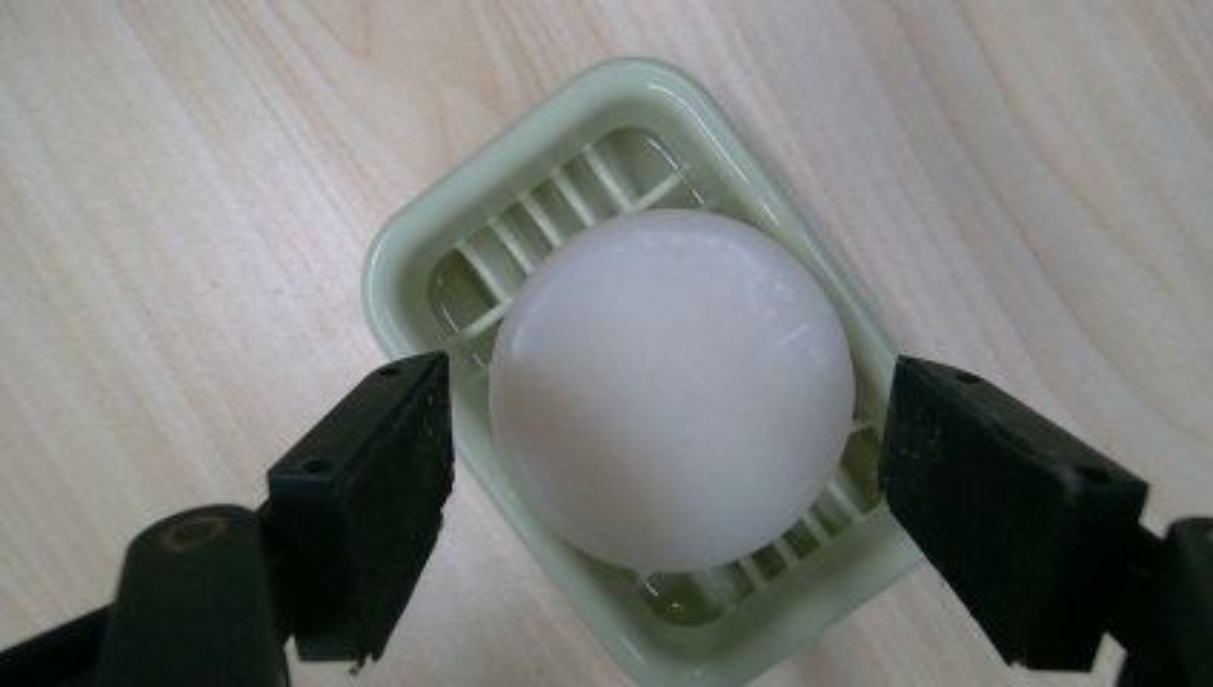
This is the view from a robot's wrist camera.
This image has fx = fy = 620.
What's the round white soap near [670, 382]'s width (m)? 0.062 m
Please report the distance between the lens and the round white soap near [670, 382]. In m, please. 0.104 m
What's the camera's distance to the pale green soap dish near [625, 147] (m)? 0.147 m
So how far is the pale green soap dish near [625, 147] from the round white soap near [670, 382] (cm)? 6.8 cm
